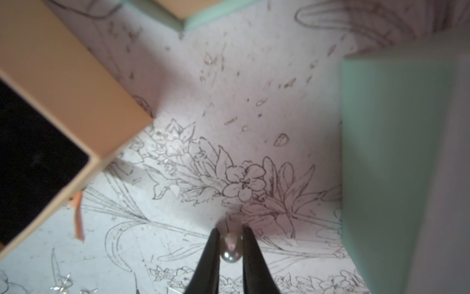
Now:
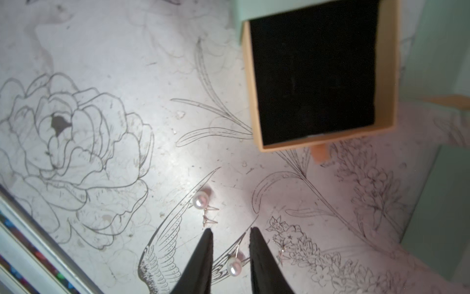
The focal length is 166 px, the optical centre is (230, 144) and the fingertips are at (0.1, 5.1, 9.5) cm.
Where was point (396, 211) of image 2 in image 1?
[311, 204]
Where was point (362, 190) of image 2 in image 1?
[237, 202]
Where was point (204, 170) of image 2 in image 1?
[44, 256]
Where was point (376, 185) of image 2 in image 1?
[254, 187]
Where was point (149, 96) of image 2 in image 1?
out of view
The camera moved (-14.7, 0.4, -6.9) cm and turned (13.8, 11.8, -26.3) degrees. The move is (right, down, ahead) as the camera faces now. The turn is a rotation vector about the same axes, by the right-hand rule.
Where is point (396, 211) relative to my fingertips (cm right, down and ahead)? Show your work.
In image 1: (311, 204)
Lens distortion: small
Without the rotation = (311, 204) rotated by (-13.8, -11.8, 26.3) degrees = (235, 274)
Disparity in x = 235 − 396 = -161 px
Pixels from centre = 235 − 230 = 5 px
Depth = (focal length × move right − pixels from centre × move ahead) ÷ disparity = (166 × (-14.7) − 5 × (-6.9)) ÷ (-161) = (-2440.2 − (-34.5)) ÷ (-161) = -2405.7 ÷ (-161) = 14.9 cm
Right of the camera ≈ 15.0 cm
Down from the camera ≈ 5.7 cm
From the fingertips = (right, down, depth) − fingertips = (15.0, 5.7, 14.9) − (0.1, 5.1, 9.5) = (14.9, 0.6, 5.4) cm
Between the fingers? no
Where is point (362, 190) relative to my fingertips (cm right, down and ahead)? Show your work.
In image 1: (237, 202)
Lens distortion: small
Without the rotation = (237, 202) rotated by (-13.8, -11.8, 26.3) degrees = (161, 241)
Disparity in x = 161 − 362 = -201 px
Pixels from centre = 161 − 230 = -69 px
Depth = (focal length × move right − pixels from centre × move ahead) ÷ disparity = (166 × (-14.7) − (-69) × (-6.9)) ÷ (-201) = (-2440.2 − 476.1) ÷ (-201) = -2916.3 ÷ (-201) = 14.5 cm
Right of the camera ≈ 11.6 cm
Down from the camera ≈ 3.8 cm
From the fingertips = (right, down, depth) − fingertips = (11.6, 3.8, 14.5) − (0.1, 5.1, 9.5) = (11.5, -1.3, 5.0) cm
Between the fingers? no
